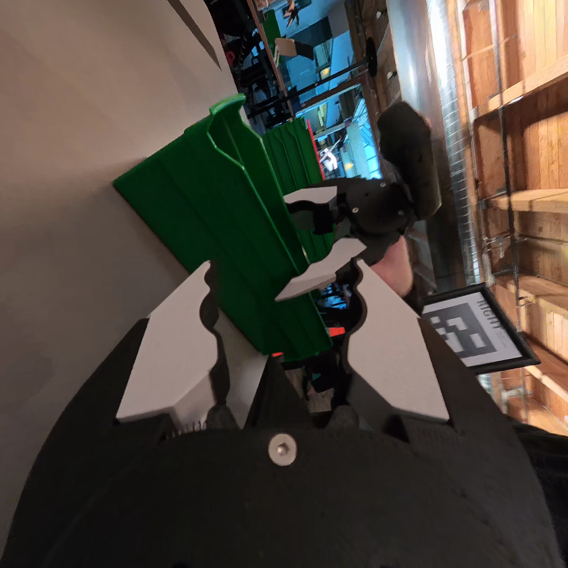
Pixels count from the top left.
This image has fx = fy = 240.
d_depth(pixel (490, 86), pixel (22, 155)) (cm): 306.5
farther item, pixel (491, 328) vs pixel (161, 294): pixel (491, 328)
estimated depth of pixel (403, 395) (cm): 6.3
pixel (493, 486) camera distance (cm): 4.7
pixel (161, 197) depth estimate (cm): 18.4
